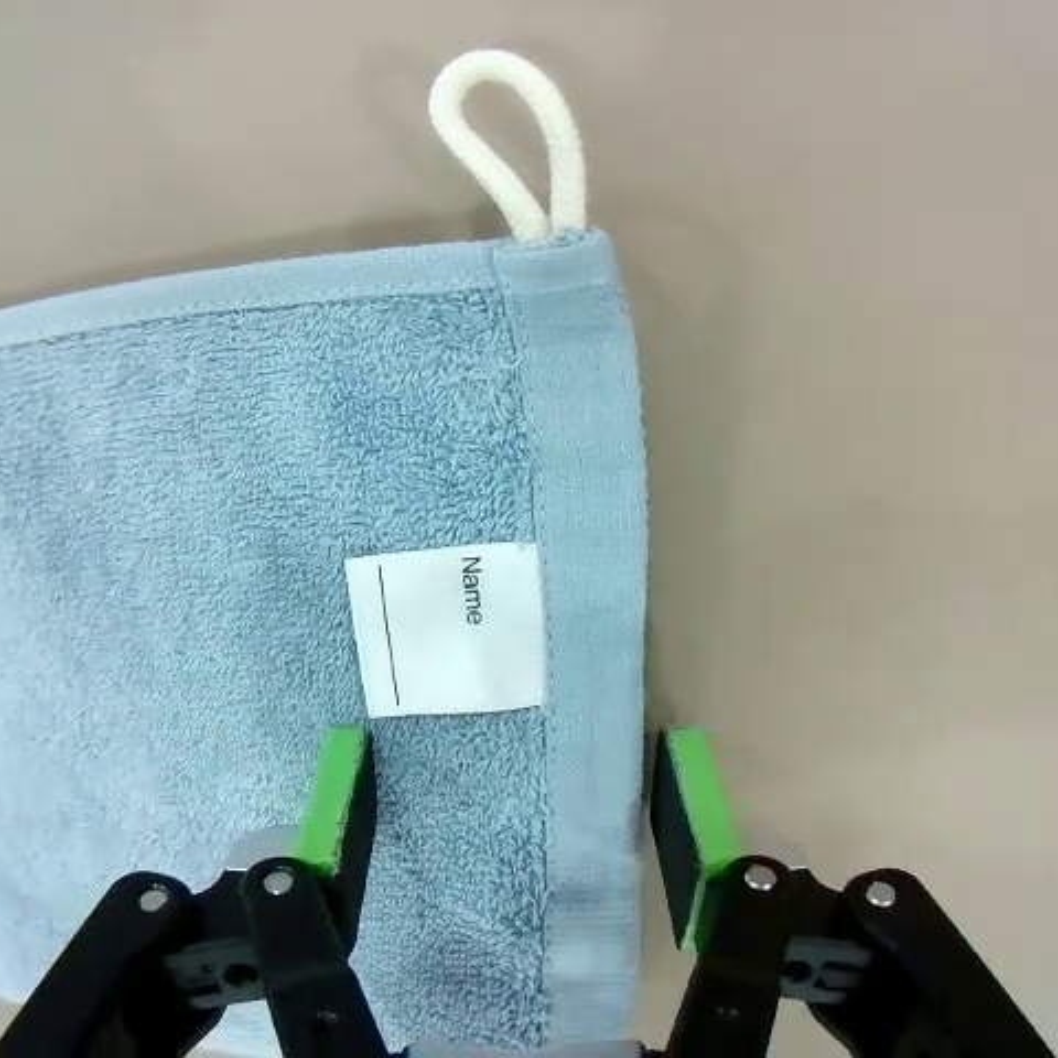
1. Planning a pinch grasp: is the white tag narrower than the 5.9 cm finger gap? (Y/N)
Y
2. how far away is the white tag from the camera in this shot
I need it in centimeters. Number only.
14.0
